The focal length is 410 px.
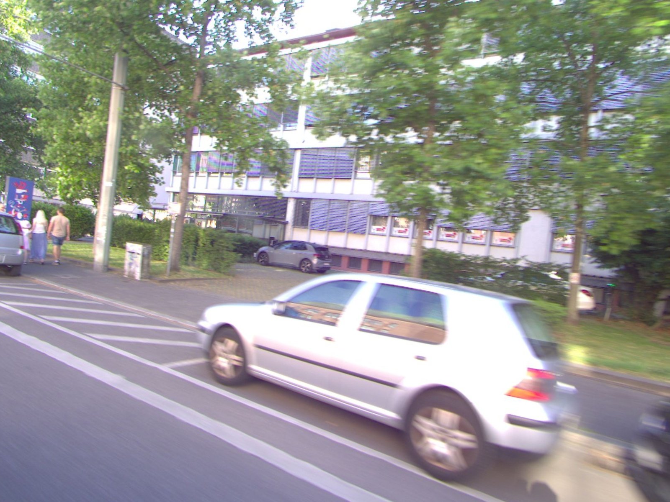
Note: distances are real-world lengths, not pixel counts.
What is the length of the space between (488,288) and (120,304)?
40.1 feet

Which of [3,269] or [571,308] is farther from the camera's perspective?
[571,308]

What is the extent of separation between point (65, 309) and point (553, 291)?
1415 centimetres

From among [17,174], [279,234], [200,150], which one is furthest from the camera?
[200,150]

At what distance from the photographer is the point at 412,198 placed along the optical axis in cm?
863

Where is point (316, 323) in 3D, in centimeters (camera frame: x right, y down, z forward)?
(-17, 66, 384)

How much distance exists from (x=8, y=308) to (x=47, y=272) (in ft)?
18.2

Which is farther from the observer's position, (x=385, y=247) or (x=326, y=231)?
(x=326, y=231)

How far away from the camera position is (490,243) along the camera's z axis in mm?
22011

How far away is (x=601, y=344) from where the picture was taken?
9717mm

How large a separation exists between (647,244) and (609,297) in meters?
2.62

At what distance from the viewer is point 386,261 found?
2522 cm

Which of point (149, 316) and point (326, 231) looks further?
point (326, 231)

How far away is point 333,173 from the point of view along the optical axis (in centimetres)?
2728

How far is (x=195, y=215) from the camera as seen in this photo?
30.1m

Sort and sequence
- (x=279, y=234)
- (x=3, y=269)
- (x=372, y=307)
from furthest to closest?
(x=279, y=234) > (x=3, y=269) > (x=372, y=307)

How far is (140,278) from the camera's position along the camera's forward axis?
1225 centimetres

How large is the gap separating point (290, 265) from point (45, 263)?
10763 mm

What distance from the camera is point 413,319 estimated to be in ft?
13.7

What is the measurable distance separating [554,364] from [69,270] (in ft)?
45.9

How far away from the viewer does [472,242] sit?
22600 millimetres

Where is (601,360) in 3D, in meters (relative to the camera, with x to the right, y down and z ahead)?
(5.00, 1.98, 7.72)

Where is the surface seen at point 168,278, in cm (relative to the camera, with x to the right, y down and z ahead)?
(-521, 83, 1284)
